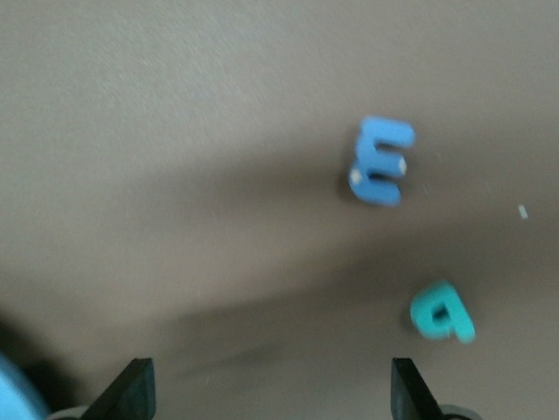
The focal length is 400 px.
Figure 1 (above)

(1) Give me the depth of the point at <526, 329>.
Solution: The point at <526, 329> sits about 209 mm away.
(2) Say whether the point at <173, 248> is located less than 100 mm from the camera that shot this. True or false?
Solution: False.
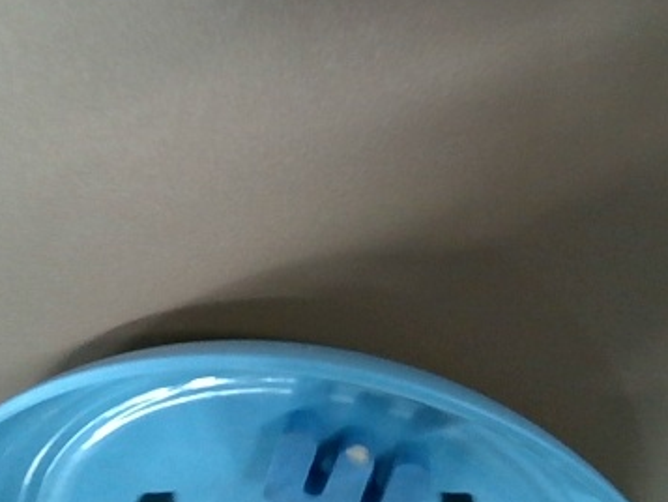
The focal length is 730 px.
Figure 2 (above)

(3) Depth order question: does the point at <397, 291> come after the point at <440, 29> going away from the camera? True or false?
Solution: True.
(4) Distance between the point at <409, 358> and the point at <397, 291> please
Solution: It comes to 17 mm.
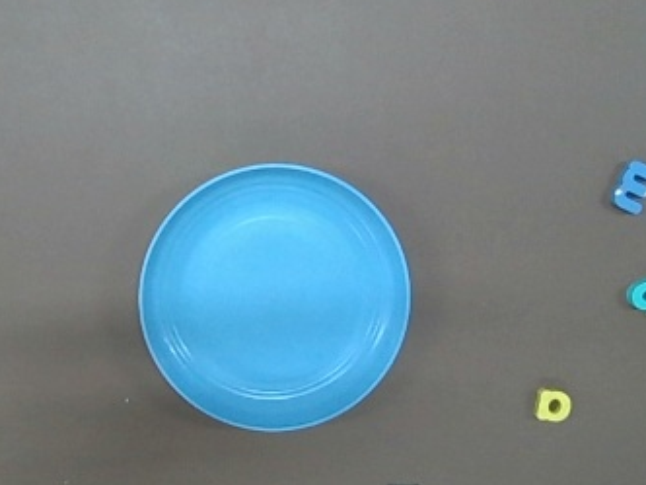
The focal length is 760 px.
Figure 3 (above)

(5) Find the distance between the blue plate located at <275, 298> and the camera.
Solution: Roughly 569 mm.
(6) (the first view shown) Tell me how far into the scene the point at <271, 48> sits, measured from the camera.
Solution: 177 mm.
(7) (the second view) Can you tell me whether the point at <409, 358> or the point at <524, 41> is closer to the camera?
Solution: That's the point at <524, 41>.
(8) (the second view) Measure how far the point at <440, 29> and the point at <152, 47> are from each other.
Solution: Roughly 54 mm in a straight line.
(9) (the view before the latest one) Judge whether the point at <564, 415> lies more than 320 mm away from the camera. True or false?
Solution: False.
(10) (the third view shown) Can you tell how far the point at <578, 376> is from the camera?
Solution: About 619 mm from the camera.
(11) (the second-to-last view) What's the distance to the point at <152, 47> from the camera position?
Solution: Looks like 138 mm.
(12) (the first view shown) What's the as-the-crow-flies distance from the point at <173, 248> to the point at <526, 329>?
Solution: Estimated: 191 mm.
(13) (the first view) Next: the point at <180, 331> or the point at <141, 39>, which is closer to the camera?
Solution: The point at <141, 39> is closer.
